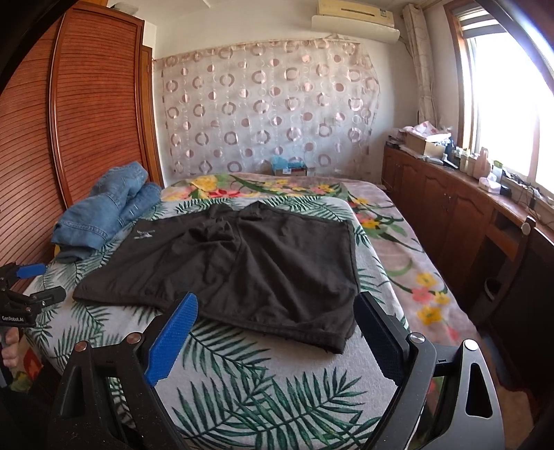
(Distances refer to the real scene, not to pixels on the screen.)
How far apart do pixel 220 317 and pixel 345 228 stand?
9.97 inches

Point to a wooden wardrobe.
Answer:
(87, 110)

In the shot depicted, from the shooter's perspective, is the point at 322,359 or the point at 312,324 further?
the point at 312,324

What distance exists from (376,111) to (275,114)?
3.426ft

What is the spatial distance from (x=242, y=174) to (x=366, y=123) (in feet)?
4.52

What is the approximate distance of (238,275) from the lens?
0.858 feet

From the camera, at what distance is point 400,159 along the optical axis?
5.355ft

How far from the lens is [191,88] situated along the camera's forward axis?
1.74 meters

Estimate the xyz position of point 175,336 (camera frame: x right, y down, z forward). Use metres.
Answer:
(-0.046, 0.046, 0.083)

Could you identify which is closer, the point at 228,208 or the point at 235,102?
the point at 228,208

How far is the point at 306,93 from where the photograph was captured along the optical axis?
1743mm

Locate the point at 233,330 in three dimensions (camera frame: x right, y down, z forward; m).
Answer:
(-0.042, 0.094, 0.199)

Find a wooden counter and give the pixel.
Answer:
[468,207]

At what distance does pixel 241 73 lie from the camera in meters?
1.66

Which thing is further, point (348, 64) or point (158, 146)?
point (158, 146)

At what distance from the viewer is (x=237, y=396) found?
14.0 centimetres

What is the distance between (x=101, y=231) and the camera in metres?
0.31

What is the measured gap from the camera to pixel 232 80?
1.70 metres

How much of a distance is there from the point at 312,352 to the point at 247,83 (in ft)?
7.43
